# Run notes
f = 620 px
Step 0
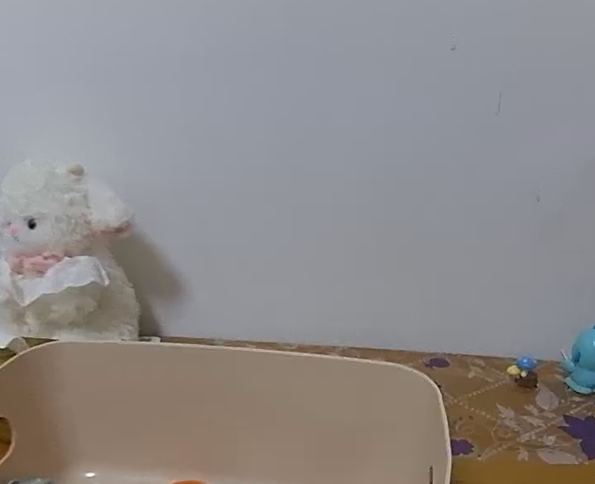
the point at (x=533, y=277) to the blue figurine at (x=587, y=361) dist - 4.3 in
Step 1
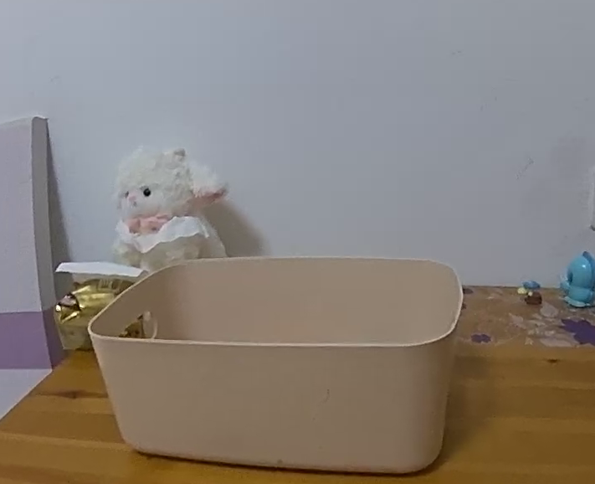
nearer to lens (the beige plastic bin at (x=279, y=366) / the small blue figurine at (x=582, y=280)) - the beige plastic bin
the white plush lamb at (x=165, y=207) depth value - 31.5 in
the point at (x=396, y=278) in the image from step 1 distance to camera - 23.6 in
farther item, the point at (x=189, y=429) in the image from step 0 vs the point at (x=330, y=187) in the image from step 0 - the point at (x=330, y=187) in the image from step 0
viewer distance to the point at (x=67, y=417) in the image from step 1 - 23.0 in
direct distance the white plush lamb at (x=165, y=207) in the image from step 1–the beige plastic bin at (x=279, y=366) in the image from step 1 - 16.8 in
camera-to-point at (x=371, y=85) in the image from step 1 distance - 32.1 in
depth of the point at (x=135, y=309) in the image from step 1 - 22.8 in
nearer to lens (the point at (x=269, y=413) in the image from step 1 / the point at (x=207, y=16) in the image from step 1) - the point at (x=269, y=413) in the image from step 1
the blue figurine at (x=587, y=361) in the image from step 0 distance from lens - 22.4 in
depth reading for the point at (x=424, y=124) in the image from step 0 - 24.1 in
